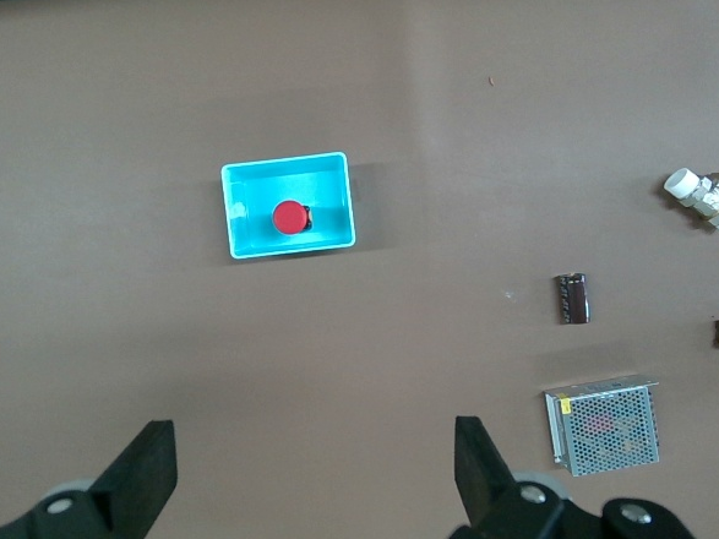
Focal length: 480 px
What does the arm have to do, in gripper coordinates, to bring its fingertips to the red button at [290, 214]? left: 0.055 meters, then up: 0.069 meters, then forward: 0.383 meters
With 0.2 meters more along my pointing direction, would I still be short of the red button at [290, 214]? yes
